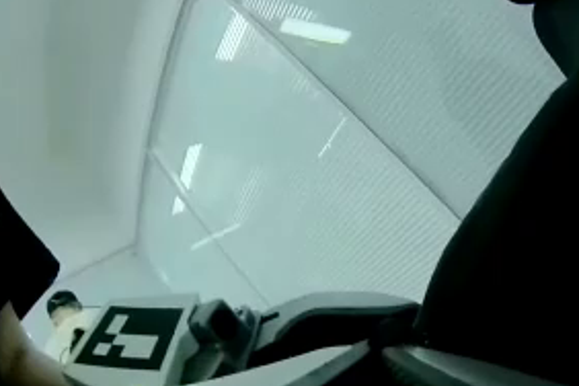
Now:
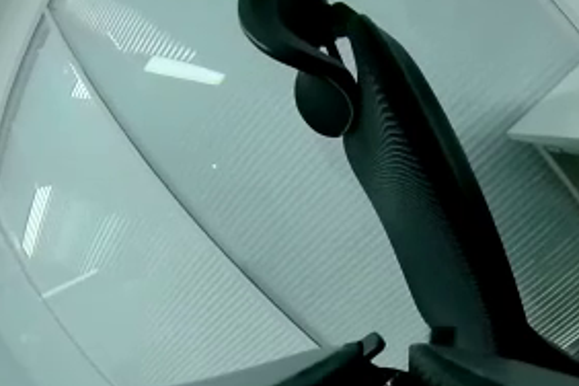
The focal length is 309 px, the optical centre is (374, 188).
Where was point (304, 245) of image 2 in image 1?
[479, 145]
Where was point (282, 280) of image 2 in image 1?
[454, 183]
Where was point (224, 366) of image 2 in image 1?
[387, 278]
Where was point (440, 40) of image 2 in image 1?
out of view
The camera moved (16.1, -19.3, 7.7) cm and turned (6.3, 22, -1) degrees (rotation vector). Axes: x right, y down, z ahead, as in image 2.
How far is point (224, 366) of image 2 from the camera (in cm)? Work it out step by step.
In image 1: (387, 278)
Lens distortion: too large to triangulate
Depth by eye: about 101.9 cm
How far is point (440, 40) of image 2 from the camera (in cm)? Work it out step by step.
In image 1: out of view, so can't triangulate
Depth by eye: about 77.1 cm
